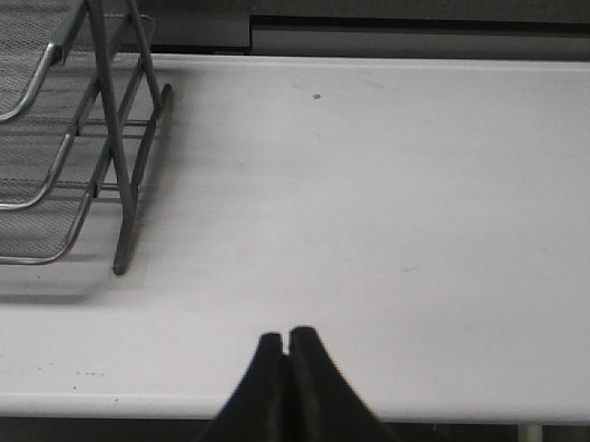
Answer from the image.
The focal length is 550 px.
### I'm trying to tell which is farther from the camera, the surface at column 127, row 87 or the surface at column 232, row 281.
The surface at column 127, row 87

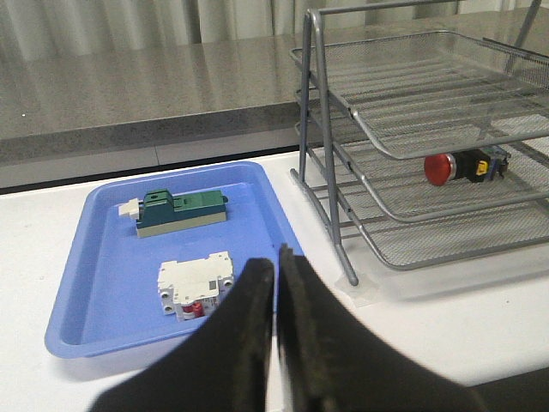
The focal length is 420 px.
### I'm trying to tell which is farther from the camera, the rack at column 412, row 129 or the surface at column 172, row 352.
The rack at column 412, row 129

